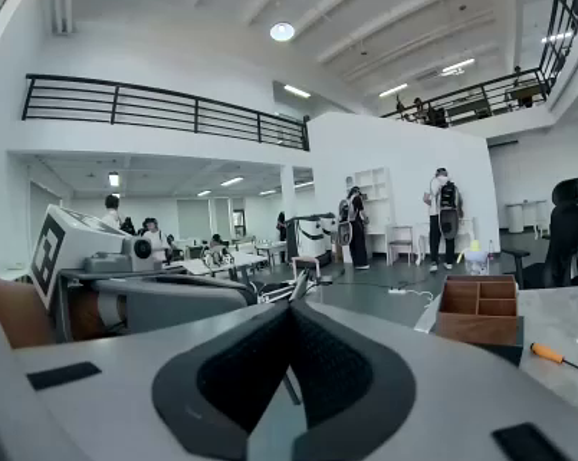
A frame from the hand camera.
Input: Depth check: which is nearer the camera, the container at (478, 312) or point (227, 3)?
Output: container at (478, 312)
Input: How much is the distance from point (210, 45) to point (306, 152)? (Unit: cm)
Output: 347.2
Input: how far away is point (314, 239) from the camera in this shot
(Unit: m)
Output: 4.298
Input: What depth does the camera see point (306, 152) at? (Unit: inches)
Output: 209.0
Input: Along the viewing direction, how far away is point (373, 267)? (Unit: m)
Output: 3.896
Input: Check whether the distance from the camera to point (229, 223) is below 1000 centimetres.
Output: yes
